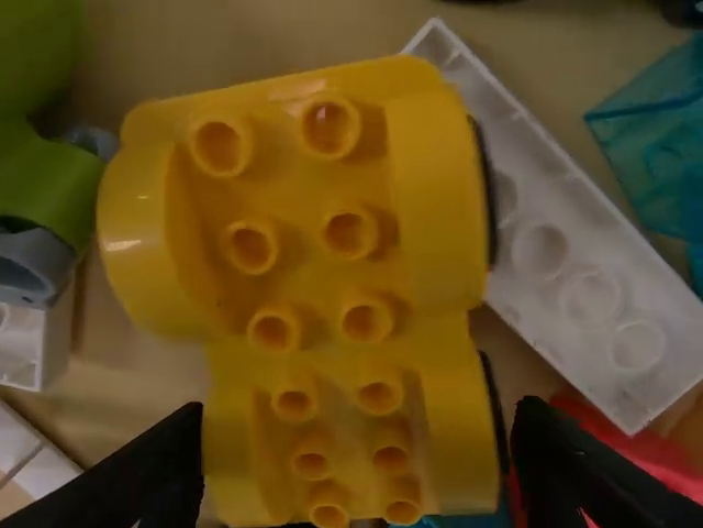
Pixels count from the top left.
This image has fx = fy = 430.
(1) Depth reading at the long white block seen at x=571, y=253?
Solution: ~93 mm
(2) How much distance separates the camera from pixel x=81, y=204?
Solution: ~75 mm
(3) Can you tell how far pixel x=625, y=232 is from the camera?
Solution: ~92 mm
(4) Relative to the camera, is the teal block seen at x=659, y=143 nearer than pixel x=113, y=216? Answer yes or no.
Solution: no
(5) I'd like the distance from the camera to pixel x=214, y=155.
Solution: ~63 mm
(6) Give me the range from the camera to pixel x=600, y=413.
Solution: ~104 mm
